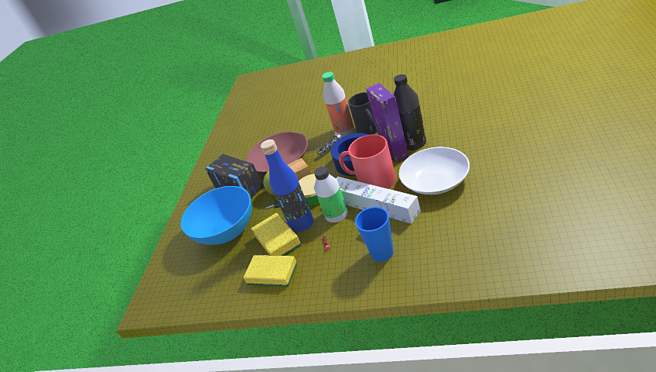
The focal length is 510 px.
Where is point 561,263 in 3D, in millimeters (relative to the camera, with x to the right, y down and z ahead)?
(417, 139, 918)

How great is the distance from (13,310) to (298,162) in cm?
187.4

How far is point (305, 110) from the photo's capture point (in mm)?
1589

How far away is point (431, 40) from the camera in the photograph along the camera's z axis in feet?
5.619

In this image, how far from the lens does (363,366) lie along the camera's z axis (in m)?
0.741

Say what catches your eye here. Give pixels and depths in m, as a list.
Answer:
- mug [373, 166]: 1.151 m
- bowl [217, 215]: 1.283 m
- box [380, 198]: 1.115 m
- bottle [329, 195]: 1.115 m

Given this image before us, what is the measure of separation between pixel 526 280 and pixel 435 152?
40.1 centimetres

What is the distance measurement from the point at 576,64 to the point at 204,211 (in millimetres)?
1053

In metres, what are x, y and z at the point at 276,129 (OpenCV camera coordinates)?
(-0.156, -0.172, 1.552)

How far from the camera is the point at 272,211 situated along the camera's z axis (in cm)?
125.5

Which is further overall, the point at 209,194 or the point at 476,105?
the point at 476,105

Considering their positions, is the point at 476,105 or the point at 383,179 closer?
the point at 383,179

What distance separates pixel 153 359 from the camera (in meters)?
1.939

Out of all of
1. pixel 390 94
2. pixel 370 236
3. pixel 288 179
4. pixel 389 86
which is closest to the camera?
pixel 370 236

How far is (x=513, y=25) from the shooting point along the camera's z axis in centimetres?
163.4

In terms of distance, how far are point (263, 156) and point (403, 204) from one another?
505mm

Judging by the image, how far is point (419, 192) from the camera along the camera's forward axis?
111.7 cm

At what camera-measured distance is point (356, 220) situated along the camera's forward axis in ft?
3.288
